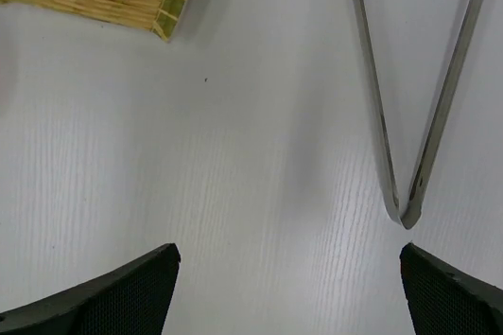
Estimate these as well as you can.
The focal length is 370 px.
Robot self-check: advance 10cm in gripper direction; still short of the woven yellow tray seen at 151,7?
Yes
In which lateral direction, left or right, does the woven yellow tray seen at 151,7 sit relative to the gripper?
Left
